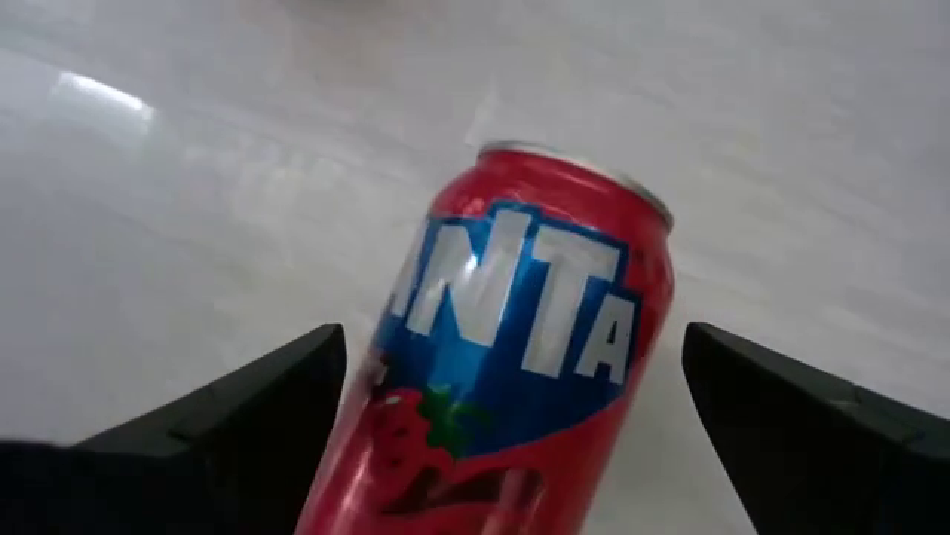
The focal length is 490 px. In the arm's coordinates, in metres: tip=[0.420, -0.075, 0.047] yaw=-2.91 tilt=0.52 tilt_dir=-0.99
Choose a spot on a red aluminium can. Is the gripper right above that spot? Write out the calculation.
Red aluminium can: at (493, 391)
Where the gripper would land: (519, 350)
Offset right in the image ≈ -0.003 m
Offset up in the image ≈ -0.007 m
Image right, in the arm's axes = (cos(yaw), sin(yaw)) = (cos(-2.91), sin(-2.91)) = (-0.973, -0.230)
Image up, in the arm's axes = (-sin(yaw), cos(yaw)) = (0.230, -0.973)
Move = offset right × image right + offset up × image up = -0.003 × (-0.973, -0.230) + (-0.007) × (0.230, -0.973) = (0.001, 0.008) m
Goal = tip + move = (0.420, -0.075) + (0.001, 0.008) = (0.421, -0.067) m
Length of the move = √(0.001² + 0.008²) = 0.008 m
Lined up (within 0.02 m)? 0.008 < 0.02, so yes
